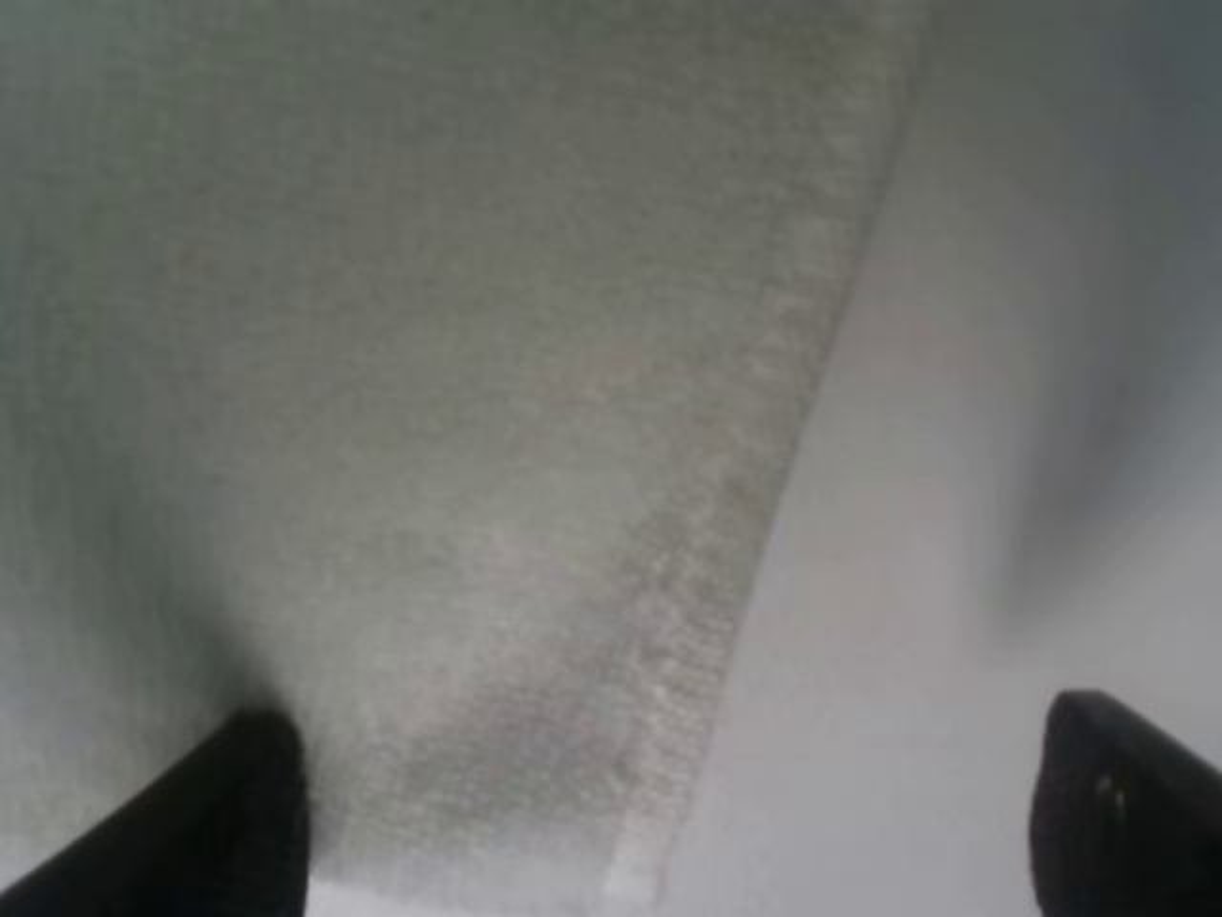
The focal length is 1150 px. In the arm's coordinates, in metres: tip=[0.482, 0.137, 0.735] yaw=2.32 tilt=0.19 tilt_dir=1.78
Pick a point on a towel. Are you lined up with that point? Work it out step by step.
Towel: pixel (421, 383)
Where the gripper would land: (646, 724)
Offset right in the picture ≈ -0.021 m
Offset up in the picture ≈ 0.040 m
Picture right, in the arm's axes = (cos(yaw), sin(yaw)) = (cos(2.32), sin(2.32)) = (-0.681, 0.732)
Picture up, in the arm's axes = (-sin(yaw), cos(yaw)) = (-0.732, -0.681)
Move = offset right × picture right + offset up × picture up = -0.021 × (-0.681, 0.732) + 0.040 × (-0.732, -0.681) = (-0.015, -0.043) m
Target = tip + move = (0.482, 0.137) + (-0.015, -0.043) = (0.467, 0.094) m
Distance to move = √((-0.015)² + (-0.043)²) = 0.046 m
Lined up (within 0.02 m)? 0.046 ≥ 0.02, so no
